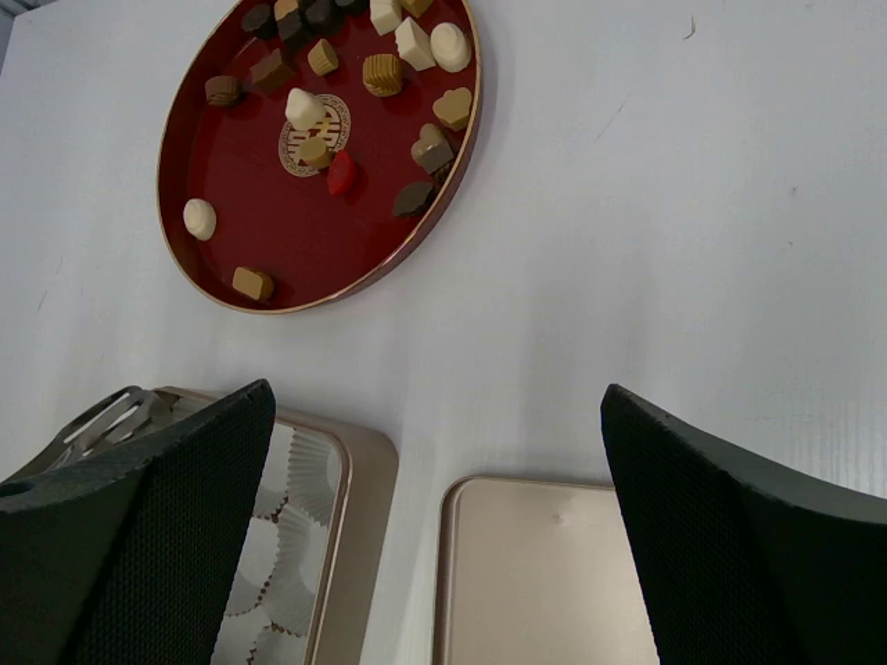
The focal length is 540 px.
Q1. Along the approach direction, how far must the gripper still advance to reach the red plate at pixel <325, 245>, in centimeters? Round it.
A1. about 23 centimeters

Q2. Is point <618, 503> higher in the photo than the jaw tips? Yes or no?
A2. no

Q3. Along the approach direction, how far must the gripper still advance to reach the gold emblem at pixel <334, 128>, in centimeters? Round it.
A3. about 31 centimeters

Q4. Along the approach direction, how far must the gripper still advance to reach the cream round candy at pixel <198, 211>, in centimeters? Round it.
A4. about 29 centimeters

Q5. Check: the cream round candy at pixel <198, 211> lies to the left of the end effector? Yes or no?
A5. yes

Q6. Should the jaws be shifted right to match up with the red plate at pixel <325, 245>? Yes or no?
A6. no

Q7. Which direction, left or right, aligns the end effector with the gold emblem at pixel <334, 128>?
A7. left

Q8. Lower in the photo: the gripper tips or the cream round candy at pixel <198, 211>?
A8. the gripper tips

